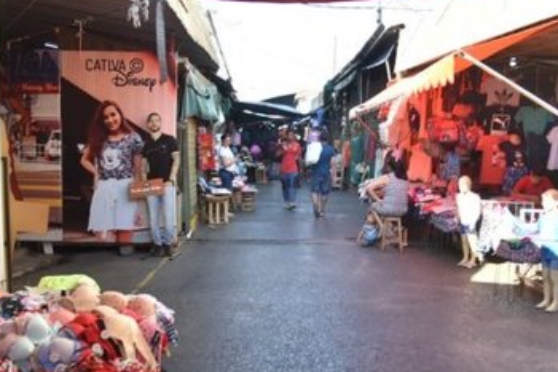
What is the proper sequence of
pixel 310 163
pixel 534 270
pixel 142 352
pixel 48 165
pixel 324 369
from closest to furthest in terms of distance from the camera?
pixel 142 352, pixel 324 369, pixel 534 270, pixel 48 165, pixel 310 163

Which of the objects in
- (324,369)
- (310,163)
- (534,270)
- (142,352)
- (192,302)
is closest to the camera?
(142,352)

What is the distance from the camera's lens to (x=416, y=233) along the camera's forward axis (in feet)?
43.8

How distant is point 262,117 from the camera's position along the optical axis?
31621mm

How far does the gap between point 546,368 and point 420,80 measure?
188 inches

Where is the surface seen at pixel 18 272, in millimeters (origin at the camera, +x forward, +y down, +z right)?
(9470, 1218, -3671)

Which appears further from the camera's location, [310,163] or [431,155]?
[310,163]

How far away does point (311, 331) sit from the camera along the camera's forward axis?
6551mm

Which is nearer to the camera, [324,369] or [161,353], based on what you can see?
[161,353]

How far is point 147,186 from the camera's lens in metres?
10.8

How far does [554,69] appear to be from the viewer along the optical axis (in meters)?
11.5

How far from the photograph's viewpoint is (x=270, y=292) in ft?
26.9

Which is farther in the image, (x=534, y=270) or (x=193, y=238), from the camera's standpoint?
(x=193, y=238)

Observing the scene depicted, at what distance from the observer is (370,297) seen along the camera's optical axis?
26.2 ft

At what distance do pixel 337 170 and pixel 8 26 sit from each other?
18378 mm

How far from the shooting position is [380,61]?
18.1m

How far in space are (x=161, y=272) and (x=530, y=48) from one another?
6.46 m

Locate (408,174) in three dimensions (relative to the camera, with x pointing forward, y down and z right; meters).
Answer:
(13.02, -0.22, 2.57)

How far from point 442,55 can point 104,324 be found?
7.22 m

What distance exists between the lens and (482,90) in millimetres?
11711

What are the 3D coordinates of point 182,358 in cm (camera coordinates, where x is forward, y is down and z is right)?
(576, 149, -83)

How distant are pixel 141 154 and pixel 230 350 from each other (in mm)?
5658

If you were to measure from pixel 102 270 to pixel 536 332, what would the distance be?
598 centimetres
